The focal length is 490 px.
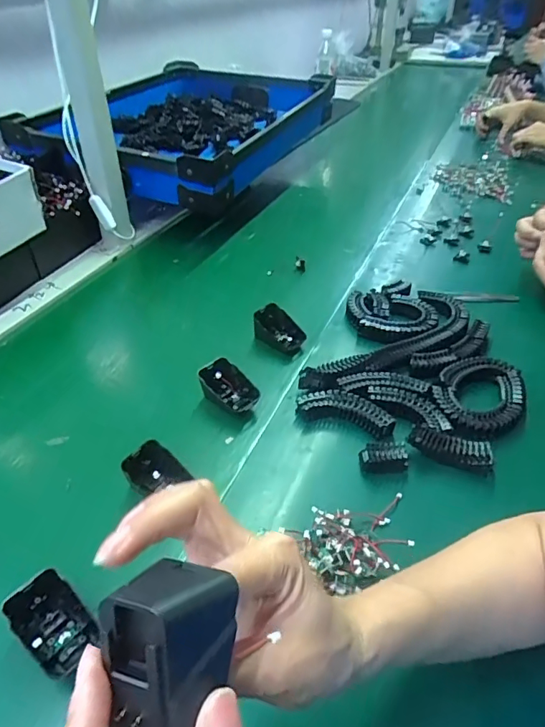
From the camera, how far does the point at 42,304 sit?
73.3cm

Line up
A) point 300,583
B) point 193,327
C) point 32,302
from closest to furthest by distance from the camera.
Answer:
1. point 300,583
2. point 32,302
3. point 193,327

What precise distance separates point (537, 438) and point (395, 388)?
252mm

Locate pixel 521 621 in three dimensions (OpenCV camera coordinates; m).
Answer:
(0.161, 0.167, 0.314)

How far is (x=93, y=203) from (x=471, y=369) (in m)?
0.667

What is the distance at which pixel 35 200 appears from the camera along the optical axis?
0.690 m

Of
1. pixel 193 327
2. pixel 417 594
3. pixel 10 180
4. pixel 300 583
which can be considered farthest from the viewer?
pixel 193 327

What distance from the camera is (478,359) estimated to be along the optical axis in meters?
0.591

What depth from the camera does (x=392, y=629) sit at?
0.258 meters

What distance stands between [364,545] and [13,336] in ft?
1.768

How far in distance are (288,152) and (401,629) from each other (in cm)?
143.7

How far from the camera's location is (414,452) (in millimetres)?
497

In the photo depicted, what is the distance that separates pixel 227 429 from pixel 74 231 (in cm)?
50.2

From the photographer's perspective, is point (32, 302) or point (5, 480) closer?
point (5, 480)

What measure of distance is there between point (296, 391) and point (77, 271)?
0.486 meters

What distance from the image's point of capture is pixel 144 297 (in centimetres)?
91.6

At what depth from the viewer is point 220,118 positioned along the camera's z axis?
3.762 ft

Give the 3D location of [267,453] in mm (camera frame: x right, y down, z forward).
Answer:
(-5, 93, 502)

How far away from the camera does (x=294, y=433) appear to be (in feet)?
1.754

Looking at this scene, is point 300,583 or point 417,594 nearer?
point 300,583

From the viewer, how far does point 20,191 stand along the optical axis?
664 millimetres

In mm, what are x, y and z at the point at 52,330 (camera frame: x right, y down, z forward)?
(-333, -49, 738)

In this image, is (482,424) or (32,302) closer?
(482,424)
